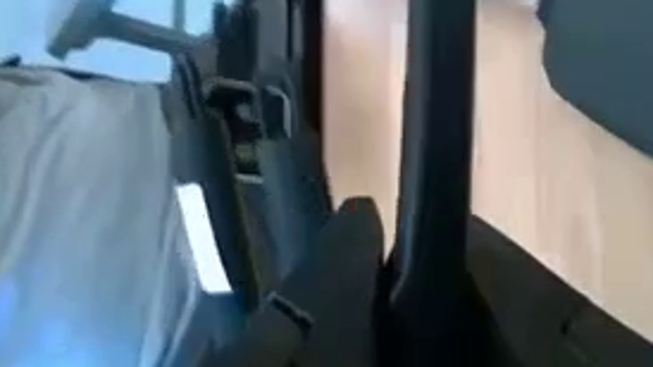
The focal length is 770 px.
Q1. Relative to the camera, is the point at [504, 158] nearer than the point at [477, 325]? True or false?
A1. false

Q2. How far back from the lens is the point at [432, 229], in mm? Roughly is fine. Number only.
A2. 74

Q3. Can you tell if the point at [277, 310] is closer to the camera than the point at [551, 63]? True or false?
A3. true

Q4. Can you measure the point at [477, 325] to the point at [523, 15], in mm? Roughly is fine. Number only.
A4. 211

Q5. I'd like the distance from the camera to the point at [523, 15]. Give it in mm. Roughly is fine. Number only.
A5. 268

